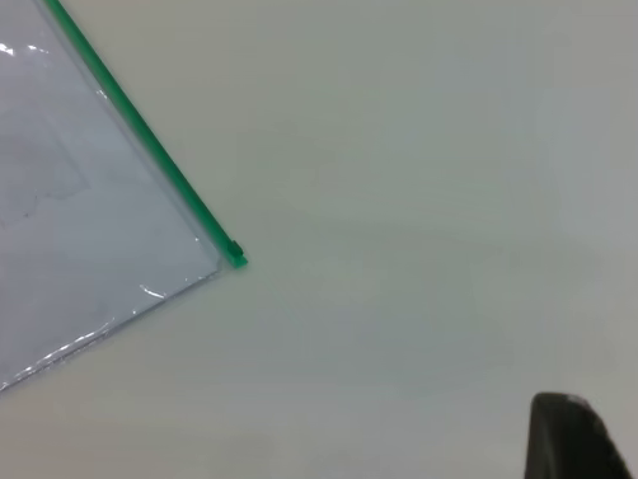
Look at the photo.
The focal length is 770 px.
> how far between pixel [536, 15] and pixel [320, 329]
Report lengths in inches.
14
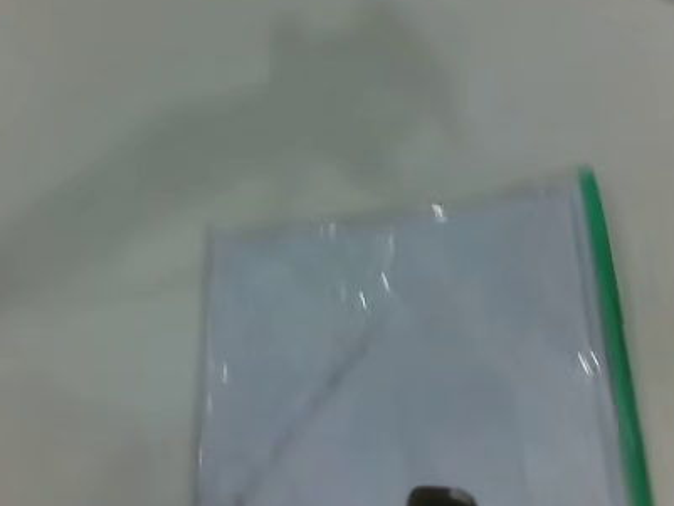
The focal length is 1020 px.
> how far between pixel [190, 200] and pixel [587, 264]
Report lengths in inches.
9
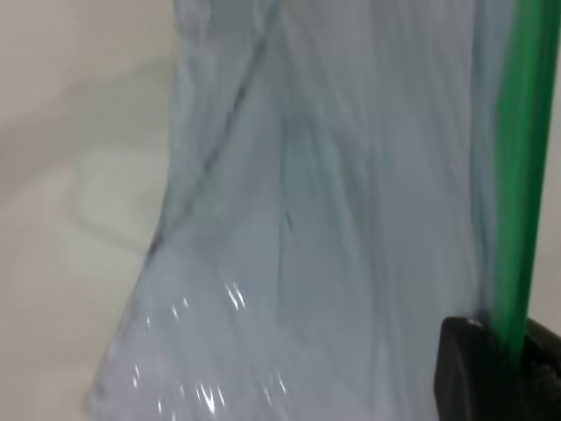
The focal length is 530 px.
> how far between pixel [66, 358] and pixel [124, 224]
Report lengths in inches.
3
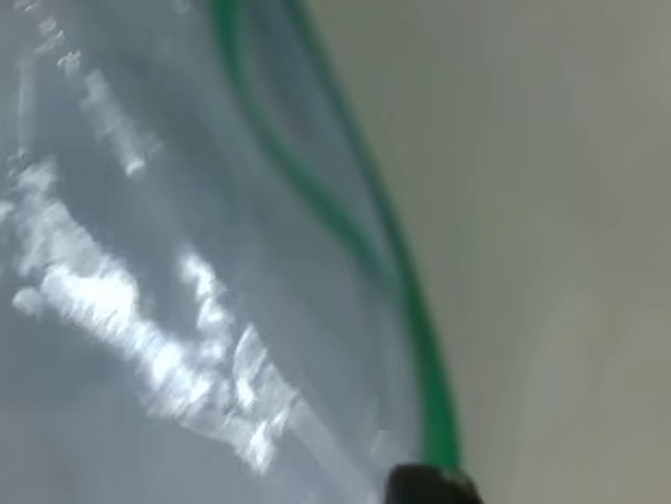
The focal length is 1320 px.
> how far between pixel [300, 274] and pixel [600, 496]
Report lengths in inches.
4
